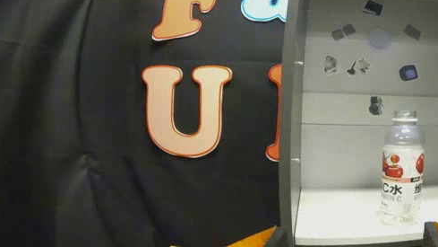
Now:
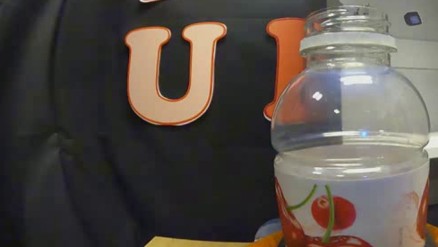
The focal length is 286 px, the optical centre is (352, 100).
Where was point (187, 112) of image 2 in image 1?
[199, 147]
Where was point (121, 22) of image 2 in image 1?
[137, 55]
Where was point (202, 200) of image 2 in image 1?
[213, 221]
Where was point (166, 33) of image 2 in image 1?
[177, 73]
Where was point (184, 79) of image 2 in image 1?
[195, 117]
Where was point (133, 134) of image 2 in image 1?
[154, 159]
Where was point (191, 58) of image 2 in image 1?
[201, 99]
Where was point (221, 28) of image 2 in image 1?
[227, 72]
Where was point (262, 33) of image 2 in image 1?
[265, 78]
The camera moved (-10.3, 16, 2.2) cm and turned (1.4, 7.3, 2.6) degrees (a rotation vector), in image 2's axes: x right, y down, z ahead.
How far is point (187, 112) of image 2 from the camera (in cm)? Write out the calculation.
Match in image 1: (199, 147)
Lens distortion: too large to triangulate
Estimated depth: about 65.2 cm
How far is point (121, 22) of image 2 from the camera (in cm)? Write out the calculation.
Match in image 1: (137, 55)
Lens distortion: too large to triangulate
Estimated depth: about 62.2 cm
